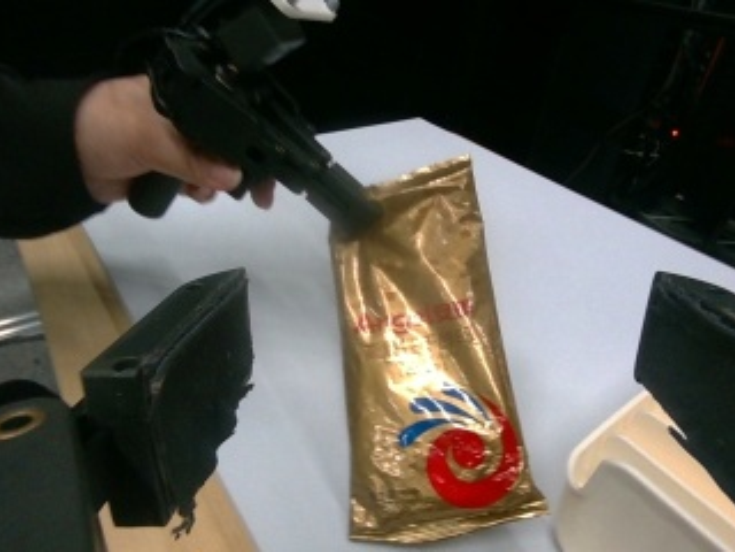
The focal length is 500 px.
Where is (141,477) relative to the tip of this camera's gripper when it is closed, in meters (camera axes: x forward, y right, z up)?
(-0.045, -0.044, -0.020)

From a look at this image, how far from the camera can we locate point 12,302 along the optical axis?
4.220 ft

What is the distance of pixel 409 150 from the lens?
2.179ft

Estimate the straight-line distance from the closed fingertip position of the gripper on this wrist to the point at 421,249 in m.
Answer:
0.165

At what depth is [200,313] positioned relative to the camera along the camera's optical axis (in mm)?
77

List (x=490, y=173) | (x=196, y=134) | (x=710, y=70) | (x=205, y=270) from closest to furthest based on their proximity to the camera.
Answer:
(x=196, y=134), (x=205, y=270), (x=490, y=173), (x=710, y=70)

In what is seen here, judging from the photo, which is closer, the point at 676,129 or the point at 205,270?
the point at 205,270

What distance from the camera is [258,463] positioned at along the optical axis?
27.6cm

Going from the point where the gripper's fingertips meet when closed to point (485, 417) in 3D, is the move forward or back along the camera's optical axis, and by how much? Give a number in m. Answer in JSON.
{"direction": "forward", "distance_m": 0.144}

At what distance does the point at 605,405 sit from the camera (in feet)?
1.056

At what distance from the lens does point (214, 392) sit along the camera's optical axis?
80mm

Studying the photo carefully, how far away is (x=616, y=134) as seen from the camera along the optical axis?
5.193ft

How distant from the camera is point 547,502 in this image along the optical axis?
0.264 meters

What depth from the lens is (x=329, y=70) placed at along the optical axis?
57.50 inches

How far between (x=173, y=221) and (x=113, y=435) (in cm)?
44.8

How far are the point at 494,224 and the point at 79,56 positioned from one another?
0.999 metres

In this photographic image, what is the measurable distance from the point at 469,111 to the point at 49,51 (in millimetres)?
1281

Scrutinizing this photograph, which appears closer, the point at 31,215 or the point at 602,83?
the point at 31,215

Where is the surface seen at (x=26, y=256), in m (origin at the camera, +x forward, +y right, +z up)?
(0.451, -0.297, 0.017)

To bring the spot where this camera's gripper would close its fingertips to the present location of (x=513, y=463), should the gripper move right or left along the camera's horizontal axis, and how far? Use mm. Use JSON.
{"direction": "right", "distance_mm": 60}

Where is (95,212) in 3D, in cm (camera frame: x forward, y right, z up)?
(31.9, -16.9, 3.9)

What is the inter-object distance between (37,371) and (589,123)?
170.4 centimetres

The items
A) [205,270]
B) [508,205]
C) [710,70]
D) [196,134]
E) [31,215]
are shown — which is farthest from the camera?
[710,70]

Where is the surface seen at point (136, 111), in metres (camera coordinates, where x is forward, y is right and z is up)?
(0.269, -0.121, 0.087)

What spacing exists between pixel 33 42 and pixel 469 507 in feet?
3.918

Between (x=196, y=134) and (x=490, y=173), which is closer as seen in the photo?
(x=196, y=134)
